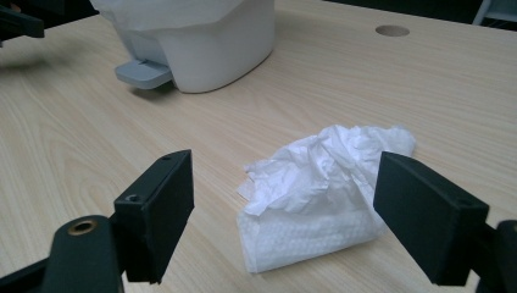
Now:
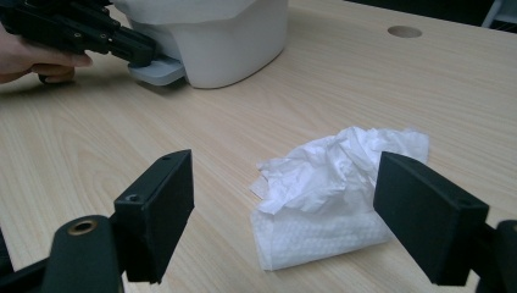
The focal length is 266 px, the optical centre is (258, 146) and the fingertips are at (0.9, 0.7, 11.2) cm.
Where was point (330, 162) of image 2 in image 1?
[313, 161]
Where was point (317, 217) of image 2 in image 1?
[302, 217]
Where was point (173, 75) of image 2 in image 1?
[160, 78]
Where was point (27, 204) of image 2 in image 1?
[12, 214]
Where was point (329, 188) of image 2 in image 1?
[312, 187]
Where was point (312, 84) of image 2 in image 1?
[300, 85]
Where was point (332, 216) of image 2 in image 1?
[317, 216]
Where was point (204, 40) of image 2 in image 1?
[189, 45]
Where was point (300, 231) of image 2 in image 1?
[285, 232]
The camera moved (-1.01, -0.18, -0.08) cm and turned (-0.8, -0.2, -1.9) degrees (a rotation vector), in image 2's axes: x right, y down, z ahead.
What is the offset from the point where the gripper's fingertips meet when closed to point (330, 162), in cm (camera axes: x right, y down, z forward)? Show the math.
Same point in image 1: (313, 161)
Lens distortion: small
Corrected for the turn = (313, 161) rotated by (0.8, 0.2, 1.9) degrees = (313, 159)
Disparity in x = 313 − 330 = -17 px
Pixels from centre = 313 − 258 = 55 px
Depth = (focal length × move right − pixels from centre × move ahead) / disparity = (266 × (-1.01) − 55 × (-0.08)) / (-17) = (-268.66 − (-4.4)) / (-17) = -264.26 / (-17) = 15.5 cm
Right of the camera = (x − centre x) × depth / focal length = (330 − 258) × 15.5 / 266 = 4.2 cm
Down from the camera = (y − centre y) × depth / focal length = (162 − 146) × 15.5 / 266 = 0.9 cm
Offset = (right, down, depth) − fingertips = (4.2, 0.9, 15.5) − (0.9, 0.7, 11.2) = (3.3, 0.2, 4.3) cm
Would closing now pinch that exact spot? no
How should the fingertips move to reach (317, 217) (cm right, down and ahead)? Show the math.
Same point in image 1: (302, 217)
Lens distortion: small
Corrected for the turn = (302, 217) rotated by (0.8, 0.2, 1.9) degrees = (300, 215)
Disparity in x = 300 − 317 = -17 px
Pixels from centre = 300 − 258 = 42 px
Depth = (focal length × move right − pixels from centre × move ahead) / disparity = (266 × (-1.01) − 42 × (-0.08)) / (-17) = (-268.66 − (-3.36)) / (-17) = -265.3 / (-17) = 15.6 cm
Right of the camera = (x − centre x) × depth / focal length = (317 − 258) × 15.6 / 266 = 3.5 cm
Down from the camera = (y − centre y) × depth / focal length = (217 − 146) × 15.6 / 266 = 4.2 cm
Offset = (right, down, depth) − fingertips = (3.5, 4.2, 15.6) − (0.9, 0.7, 11.2) = (2.6, 3.5, 4.4) cm
Would closing now pinch that exact spot? no
